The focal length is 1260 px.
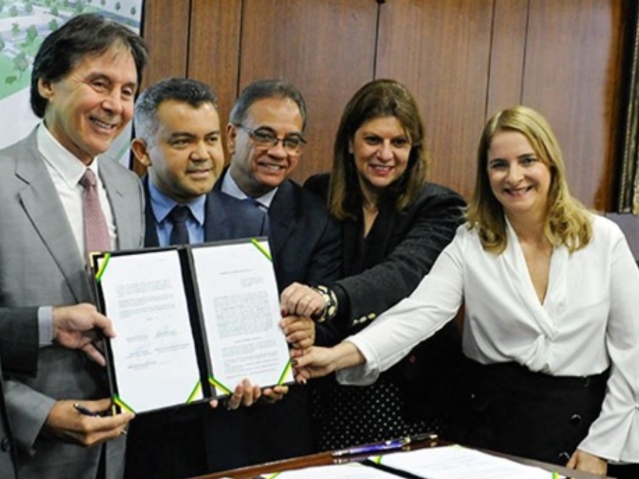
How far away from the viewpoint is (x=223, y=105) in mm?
4639

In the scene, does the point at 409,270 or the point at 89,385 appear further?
the point at 409,270

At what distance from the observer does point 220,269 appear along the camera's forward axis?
2.78m

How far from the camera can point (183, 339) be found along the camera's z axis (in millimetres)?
2676

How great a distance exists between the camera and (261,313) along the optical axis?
2.84m

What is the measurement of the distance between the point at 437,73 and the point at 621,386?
7.76 feet

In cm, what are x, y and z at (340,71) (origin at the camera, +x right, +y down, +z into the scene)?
(8, -67, 503)

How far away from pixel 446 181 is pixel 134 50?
292 centimetres

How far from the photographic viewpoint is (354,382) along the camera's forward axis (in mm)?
3300

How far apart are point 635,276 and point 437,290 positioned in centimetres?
52

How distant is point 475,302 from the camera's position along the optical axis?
11.1 ft

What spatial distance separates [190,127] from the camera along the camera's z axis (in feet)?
10.1

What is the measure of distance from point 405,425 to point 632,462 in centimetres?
62

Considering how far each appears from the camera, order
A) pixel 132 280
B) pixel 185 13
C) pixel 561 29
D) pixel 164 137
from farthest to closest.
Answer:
pixel 561 29 > pixel 185 13 > pixel 164 137 > pixel 132 280

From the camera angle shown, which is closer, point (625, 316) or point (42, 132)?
point (42, 132)

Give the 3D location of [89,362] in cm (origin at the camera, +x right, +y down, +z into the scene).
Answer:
(-49, 26, 267)

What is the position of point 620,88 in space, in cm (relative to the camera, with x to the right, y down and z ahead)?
(147, -74, 624)

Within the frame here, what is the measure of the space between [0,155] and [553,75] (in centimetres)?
375

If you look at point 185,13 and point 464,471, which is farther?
point 185,13

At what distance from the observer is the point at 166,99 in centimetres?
311

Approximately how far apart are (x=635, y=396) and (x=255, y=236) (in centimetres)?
109

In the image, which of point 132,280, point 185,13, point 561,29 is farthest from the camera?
point 561,29

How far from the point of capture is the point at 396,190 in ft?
11.6
